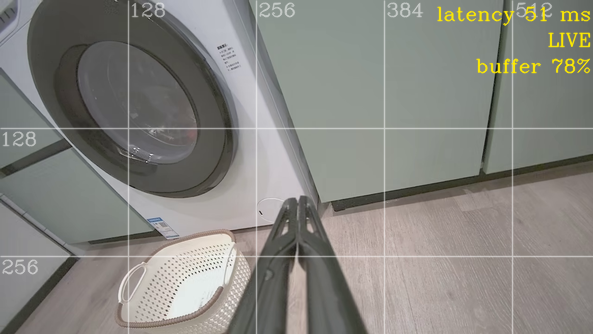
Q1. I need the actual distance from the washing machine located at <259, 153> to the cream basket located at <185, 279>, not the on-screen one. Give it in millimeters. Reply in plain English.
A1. Somewhere around 465 mm.

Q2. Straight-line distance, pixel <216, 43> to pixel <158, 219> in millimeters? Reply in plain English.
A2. Around 657 mm, point to point.

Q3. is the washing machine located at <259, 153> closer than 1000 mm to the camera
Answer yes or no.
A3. Yes

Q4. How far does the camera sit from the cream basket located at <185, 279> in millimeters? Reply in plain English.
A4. It's roughly 682 mm from the lens.

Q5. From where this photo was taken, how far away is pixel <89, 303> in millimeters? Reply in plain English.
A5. Around 785 mm.

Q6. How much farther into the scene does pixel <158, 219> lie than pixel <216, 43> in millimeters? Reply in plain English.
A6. Estimated 368 mm.

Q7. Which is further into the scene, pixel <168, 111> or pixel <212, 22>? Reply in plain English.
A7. Pixel <168, 111>, I'd say.

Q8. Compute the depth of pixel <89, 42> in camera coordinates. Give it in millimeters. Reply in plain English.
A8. The depth is 432 mm.

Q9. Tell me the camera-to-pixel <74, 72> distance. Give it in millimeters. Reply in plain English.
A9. The depth is 487 mm.

